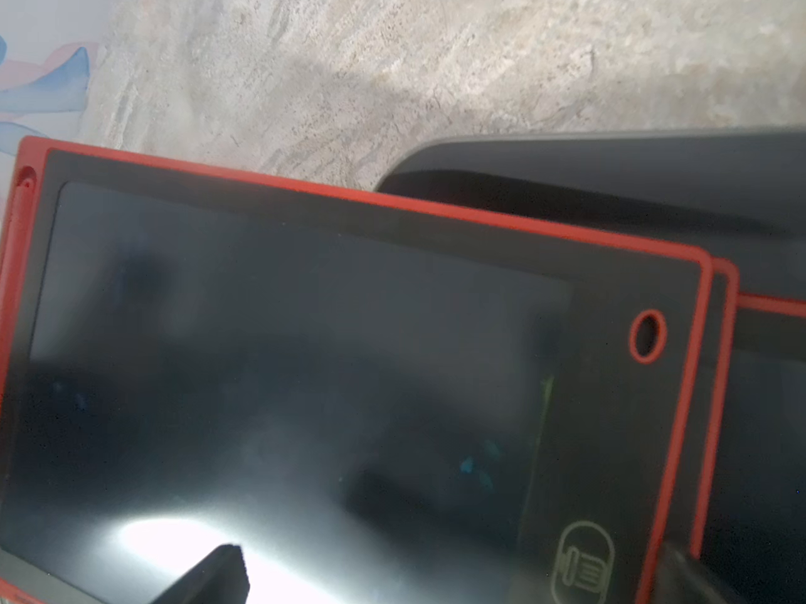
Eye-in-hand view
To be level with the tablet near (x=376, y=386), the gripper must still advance 0.9 inches.
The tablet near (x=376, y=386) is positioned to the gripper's left.
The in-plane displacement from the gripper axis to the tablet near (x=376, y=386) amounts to 0.8 inches left and 1.2 inches up.
